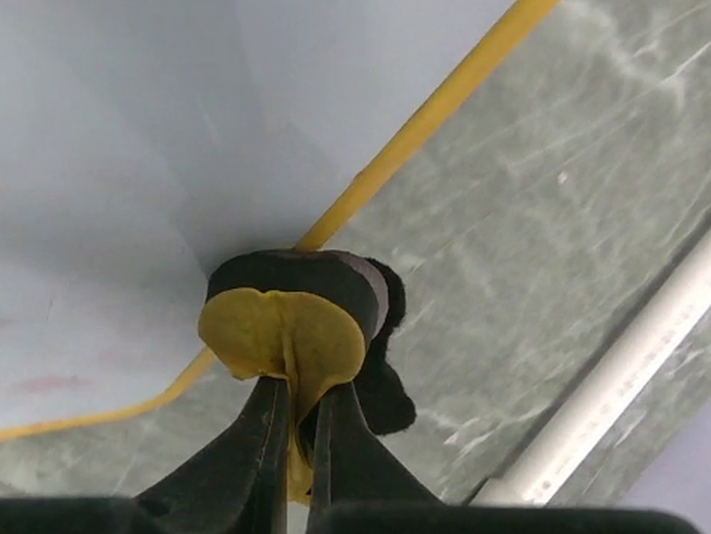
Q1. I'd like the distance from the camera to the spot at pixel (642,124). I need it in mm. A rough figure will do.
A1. 309 millimeters

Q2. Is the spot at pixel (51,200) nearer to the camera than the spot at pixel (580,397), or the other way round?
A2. the spot at pixel (51,200)

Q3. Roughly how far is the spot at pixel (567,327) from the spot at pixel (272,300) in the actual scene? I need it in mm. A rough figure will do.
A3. 252 millimeters

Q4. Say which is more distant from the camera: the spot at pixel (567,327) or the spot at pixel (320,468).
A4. the spot at pixel (567,327)

